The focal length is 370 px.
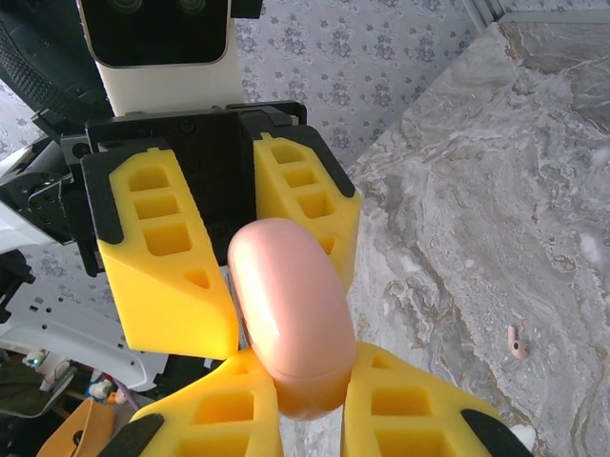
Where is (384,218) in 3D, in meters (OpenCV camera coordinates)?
(0.120, -0.016, 0.572)

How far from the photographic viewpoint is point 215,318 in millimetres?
84

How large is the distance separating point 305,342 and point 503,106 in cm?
56.7

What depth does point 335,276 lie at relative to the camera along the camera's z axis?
7.9 centimetres

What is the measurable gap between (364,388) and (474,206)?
0.44m

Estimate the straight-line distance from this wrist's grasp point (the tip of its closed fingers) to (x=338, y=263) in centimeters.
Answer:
2.8

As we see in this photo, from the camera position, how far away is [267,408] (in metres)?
0.07

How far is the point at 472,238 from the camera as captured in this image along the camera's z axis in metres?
0.44

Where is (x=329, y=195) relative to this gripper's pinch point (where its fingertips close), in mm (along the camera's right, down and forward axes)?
(6, -46, 22)

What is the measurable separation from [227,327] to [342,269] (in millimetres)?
34

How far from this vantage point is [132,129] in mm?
126

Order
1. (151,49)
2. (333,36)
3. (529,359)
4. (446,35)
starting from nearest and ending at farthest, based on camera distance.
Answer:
(151,49) < (529,359) < (333,36) < (446,35)

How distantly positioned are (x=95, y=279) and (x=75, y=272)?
0.129 feet

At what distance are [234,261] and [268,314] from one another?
0.02m

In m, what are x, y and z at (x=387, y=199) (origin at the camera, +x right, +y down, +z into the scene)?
(0.129, -0.047, 0.592)

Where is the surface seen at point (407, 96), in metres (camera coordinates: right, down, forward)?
(0.204, -0.267, 0.749)

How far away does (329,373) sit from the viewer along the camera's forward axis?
0.237 feet

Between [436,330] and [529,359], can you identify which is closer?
[529,359]

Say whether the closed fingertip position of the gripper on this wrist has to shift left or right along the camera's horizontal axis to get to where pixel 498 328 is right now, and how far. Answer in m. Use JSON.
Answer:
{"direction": "right", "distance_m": 0.187}

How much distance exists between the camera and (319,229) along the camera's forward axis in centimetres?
10.6

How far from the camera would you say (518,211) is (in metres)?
0.41

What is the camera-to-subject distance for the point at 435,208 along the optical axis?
50.9 cm

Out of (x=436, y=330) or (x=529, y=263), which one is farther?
(x=436, y=330)

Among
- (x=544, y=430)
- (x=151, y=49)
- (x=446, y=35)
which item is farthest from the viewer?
(x=446, y=35)

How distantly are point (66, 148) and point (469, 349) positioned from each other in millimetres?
375

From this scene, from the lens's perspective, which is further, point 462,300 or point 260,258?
point 462,300

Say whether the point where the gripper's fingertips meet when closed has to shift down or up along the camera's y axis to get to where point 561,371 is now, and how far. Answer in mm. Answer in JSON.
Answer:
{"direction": "down", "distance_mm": 83}
